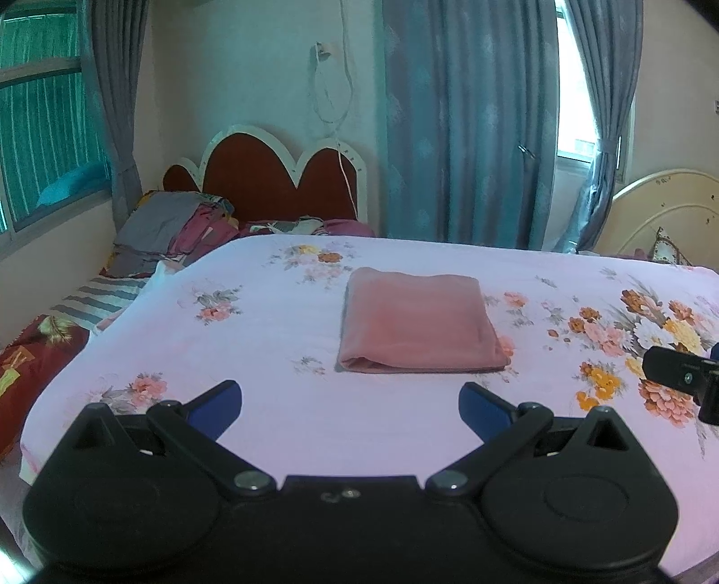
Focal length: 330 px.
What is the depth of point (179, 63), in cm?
151.5
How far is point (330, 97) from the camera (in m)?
1.500
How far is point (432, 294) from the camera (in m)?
0.592
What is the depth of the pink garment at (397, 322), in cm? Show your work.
Actual size ≈ 25.1 cm
Edge pixels: (342, 318), (494, 331)
Size in the image = √((494 − 342)² + (331 − 318)²) = 153 px
Depth = focal length × actual size ÷ size in the image = 330 × 25.1 ÷ 153 = 54.1 cm
